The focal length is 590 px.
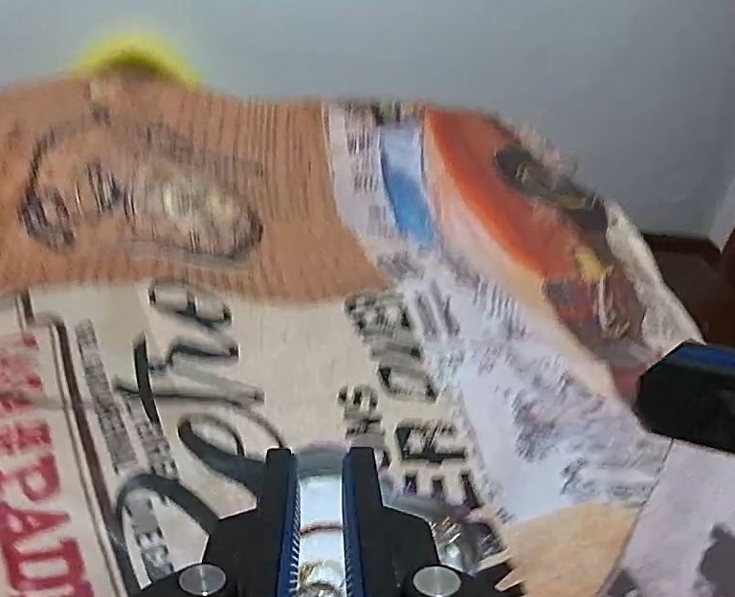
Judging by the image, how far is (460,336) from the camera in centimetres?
41.7

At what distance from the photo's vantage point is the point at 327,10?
1.221m

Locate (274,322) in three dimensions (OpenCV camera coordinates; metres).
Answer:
(-0.064, 0.017, 0.403)

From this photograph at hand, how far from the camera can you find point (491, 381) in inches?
14.66

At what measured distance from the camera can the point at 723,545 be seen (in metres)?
0.298

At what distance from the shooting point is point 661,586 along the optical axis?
25.6cm

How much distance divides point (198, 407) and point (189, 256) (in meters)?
0.189

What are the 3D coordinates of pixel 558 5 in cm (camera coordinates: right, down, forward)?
(50.5, -76.2, 134.2)

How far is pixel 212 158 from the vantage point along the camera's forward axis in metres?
0.598

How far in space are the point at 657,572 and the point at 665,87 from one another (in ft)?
5.665

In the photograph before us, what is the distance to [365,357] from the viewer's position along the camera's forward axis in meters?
0.362

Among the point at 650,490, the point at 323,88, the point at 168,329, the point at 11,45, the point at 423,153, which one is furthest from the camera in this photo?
the point at 323,88

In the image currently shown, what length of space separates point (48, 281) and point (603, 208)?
619mm

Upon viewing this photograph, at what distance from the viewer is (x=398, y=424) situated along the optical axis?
0.322 m

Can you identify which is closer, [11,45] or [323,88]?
[11,45]

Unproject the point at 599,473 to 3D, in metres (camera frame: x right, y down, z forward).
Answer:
(0.134, 0.098, 0.308)

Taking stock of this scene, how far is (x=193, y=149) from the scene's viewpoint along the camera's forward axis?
59.5 cm

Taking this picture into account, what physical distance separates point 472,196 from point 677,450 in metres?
0.385

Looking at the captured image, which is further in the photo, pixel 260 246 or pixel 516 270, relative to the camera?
pixel 516 270

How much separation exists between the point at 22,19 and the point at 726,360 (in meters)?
1.369

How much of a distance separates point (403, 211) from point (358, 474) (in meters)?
0.553

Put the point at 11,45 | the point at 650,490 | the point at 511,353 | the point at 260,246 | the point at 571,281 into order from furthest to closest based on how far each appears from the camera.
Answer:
the point at 11,45 > the point at 571,281 > the point at 260,246 > the point at 511,353 > the point at 650,490

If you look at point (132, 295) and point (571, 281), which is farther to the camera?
point (571, 281)
